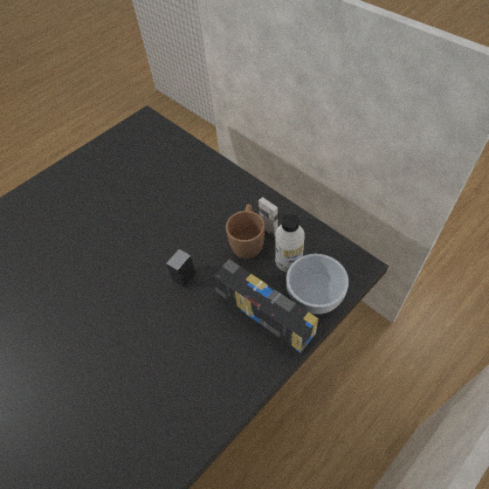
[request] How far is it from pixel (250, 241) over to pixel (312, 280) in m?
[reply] 0.138 m
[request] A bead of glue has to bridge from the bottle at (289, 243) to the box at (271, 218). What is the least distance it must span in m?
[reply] 0.039 m
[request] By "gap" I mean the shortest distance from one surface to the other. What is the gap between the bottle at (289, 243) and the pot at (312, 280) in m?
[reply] 0.006 m
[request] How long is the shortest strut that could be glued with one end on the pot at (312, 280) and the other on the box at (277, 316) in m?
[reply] 0.011 m
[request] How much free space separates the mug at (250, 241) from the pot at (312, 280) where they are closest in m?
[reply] 0.079 m
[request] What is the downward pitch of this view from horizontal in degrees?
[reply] 55°
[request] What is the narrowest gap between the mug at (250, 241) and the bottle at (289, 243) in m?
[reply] 0.029 m
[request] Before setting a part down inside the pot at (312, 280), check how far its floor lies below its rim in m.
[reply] 0.045 m
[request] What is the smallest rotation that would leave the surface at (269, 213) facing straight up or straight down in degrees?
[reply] 89°
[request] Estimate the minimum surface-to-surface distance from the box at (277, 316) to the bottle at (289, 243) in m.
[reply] 0.068 m
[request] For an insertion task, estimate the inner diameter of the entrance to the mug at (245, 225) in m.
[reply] 0.067 m
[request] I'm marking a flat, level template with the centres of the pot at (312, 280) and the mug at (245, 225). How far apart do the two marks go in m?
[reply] 0.170 m
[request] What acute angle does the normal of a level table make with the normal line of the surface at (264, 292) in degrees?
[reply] 0°
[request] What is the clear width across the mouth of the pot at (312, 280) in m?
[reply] 0.098 m
